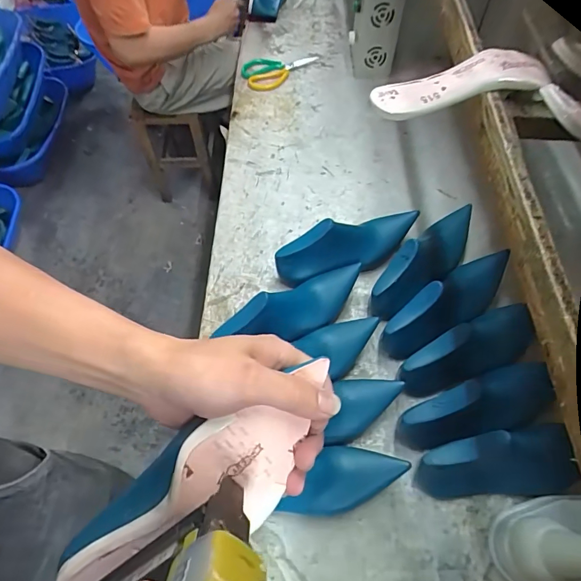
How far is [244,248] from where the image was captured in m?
0.729

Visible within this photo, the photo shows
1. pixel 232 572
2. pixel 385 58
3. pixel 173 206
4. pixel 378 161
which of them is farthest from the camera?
pixel 173 206

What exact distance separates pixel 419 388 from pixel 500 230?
1.070ft

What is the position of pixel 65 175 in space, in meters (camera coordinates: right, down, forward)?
(-0.930, -0.475, 1.677)

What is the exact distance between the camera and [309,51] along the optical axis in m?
1.027

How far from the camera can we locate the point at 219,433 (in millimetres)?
264

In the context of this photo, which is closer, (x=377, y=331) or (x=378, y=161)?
(x=377, y=331)

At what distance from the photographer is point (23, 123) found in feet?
4.459

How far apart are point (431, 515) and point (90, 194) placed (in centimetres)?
165.7

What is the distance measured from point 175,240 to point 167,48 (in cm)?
69.9

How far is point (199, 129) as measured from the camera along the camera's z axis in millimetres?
1368

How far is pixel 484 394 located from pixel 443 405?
5.2 centimetres

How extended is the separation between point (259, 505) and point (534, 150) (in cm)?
82.3

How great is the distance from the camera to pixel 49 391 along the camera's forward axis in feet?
4.080

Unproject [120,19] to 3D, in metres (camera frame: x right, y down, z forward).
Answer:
(-0.389, -0.621, 0.930)

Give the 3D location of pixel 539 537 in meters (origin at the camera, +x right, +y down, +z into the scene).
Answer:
(0.261, 0.259, 0.426)

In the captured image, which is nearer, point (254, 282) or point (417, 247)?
point (417, 247)

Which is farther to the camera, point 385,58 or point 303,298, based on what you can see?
point 385,58

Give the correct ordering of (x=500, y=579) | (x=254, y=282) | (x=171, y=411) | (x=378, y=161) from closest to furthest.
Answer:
(x=171, y=411)
(x=500, y=579)
(x=254, y=282)
(x=378, y=161)

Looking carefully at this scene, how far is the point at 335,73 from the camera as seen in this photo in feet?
3.230

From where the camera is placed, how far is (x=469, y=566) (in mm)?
482

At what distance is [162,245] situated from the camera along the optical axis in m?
1.566

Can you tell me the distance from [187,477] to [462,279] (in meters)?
0.542
